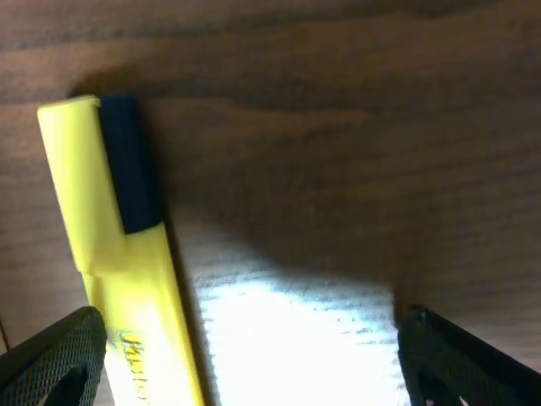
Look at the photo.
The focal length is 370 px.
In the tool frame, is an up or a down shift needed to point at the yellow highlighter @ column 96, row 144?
Up.
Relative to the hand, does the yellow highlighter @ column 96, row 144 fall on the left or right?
Left.
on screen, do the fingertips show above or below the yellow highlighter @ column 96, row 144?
Below.
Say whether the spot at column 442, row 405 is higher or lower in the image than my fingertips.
Lower.
